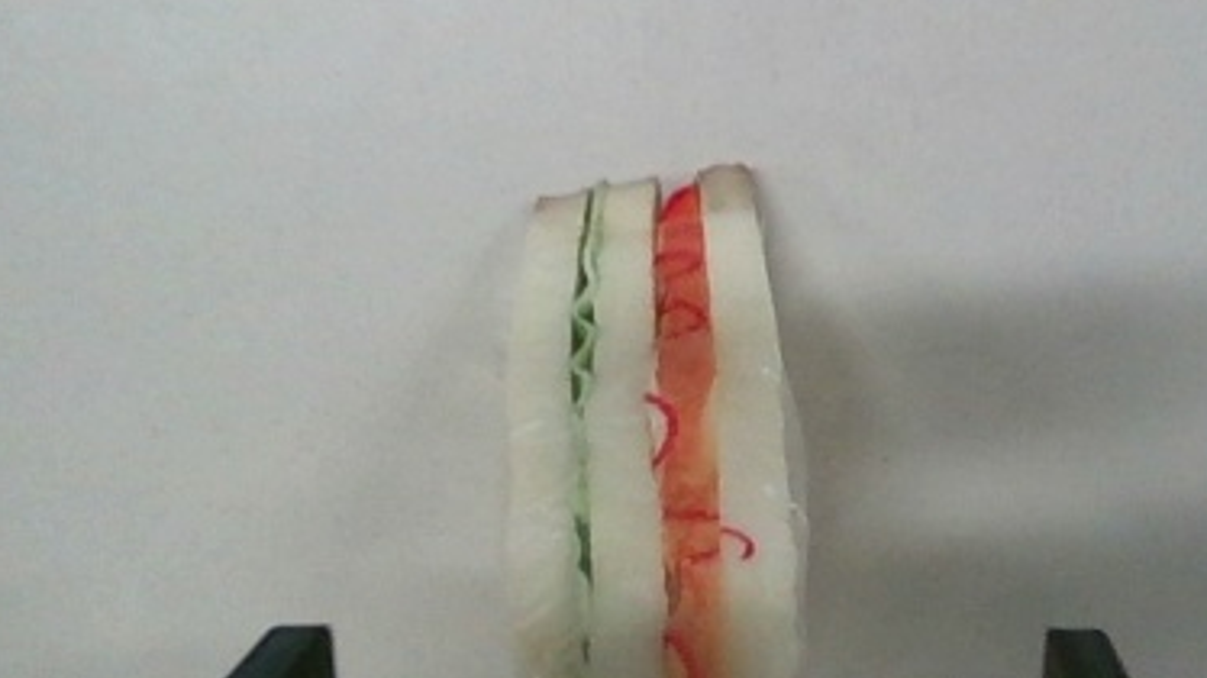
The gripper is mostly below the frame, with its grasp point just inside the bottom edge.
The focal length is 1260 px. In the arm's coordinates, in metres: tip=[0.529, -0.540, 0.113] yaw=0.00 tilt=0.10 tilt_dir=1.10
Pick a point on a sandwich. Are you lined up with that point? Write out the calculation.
Sandwich: at (659, 560)
Spot straight below the gripper: (705, 557)
Offset right in the image ≈ -0.008 m
Offset up in the image ≈ -0.001 m
Image right, in the arm's axes = (cos(yaw), sin(yaw)) = (cos(0.00), sin(0.00)) = (1.000, 0.000)
Image up, in the arm's axes = (-sin(yaw), cos(yaw)) = (0.000, 1.000)
Move = offset right * image right + offset up * image up = -0.008 * (1.000, 0.000) + (-0.001) * (0.000, 1.000) = (-0.008, -0.001) m
Goal = tip + move = (0.529, -0.540) + (-0.008, -0.001) = (0.521, -0.541) m
Distance to move = sqrt((-0.008)^2 + (-0.001)^2) = 0.008 m
Lined up (within 0.02 m)? 0.008 < 0.02, so yes
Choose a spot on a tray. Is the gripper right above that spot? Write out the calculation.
Tray: at (1205, 108)
Spot straight below the gripper: (705, 557)
Offset right in the image ≈ 0.107 m
Offset up in the image ≈ 0.074 m
Image right, in the arm's axes = (cos(yaw), sin(yaw)) = (cos(0.00), sin(0.00)) = (1.000, 0.000)
Image up, in the arm's axes = (-sin(yaw), cos(yaw)) = (0.000, 1.000)
Move = offset right * image right + offset up * image up = 0.107 * (1.000, 0.000) + 0.074 * (0.000, 1.000) = (0.107, 0.074) m
Goal = tip + move = (0.529, -0.540) + (0.107, 0.074) = (0.636, -0.466) m
Distance to move = sqrt(0.107^2 + 0.074^2) = 0.130 m
Lined up (within 0.02 m)? 0.130 >= 0.02, so no
